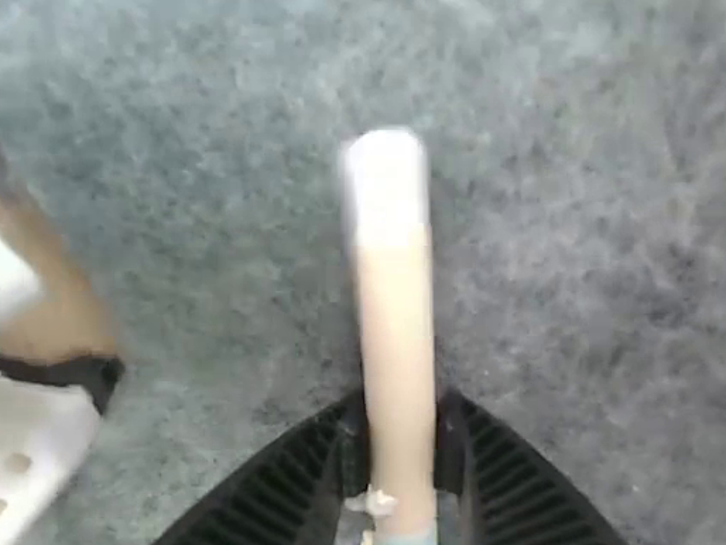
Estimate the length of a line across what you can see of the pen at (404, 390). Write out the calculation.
Actual span ≈ 1.4 cm
Opposite edges: (364, 392), (435, 389)
Apparent span = √((435 − 364)² + (392 − 389)²) = 71 px
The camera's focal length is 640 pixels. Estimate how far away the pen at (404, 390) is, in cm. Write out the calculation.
Distance = focal length × actual span ÷ apparent span = 640 × 1.4 ÷ 71 = 12.6 cm
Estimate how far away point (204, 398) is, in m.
0.156
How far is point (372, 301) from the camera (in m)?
0.126
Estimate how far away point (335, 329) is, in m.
0.148
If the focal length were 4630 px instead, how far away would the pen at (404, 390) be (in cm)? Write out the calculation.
Distance = focal length × actual span ÷ apparent span = 4630 × 1.4 ÷ 71 = 91.3 cm
